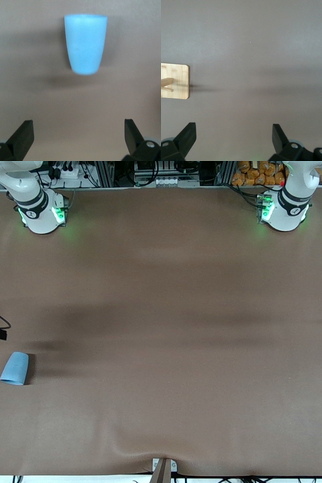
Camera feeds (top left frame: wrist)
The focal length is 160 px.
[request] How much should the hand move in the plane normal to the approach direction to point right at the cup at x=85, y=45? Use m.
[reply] Right: 0.006 m, up: 0.082 m.
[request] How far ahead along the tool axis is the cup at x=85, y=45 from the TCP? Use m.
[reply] About 0.102 m.
